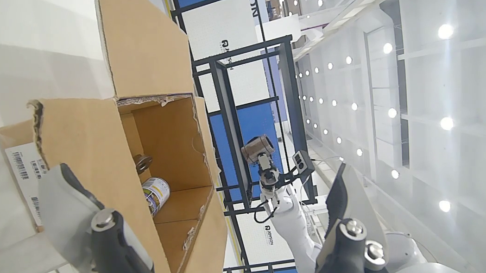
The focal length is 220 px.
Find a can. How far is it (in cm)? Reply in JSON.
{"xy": [156, 190], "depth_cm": 44.6}
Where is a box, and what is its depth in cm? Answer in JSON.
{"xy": [154, 114], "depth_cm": 51.7}
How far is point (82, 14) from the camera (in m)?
0.41
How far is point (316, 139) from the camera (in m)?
6.84
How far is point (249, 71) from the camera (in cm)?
299.8
